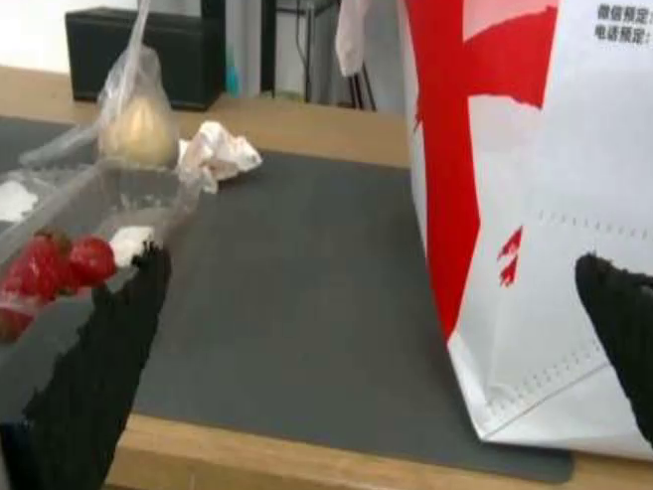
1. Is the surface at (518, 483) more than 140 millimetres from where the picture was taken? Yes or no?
Yes
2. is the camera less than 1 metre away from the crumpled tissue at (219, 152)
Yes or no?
Yes
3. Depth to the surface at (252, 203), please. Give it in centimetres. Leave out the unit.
47.9
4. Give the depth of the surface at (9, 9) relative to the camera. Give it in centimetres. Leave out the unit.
88.4
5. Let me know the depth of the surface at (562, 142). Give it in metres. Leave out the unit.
0.210
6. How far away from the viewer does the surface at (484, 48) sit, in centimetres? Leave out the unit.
22.7
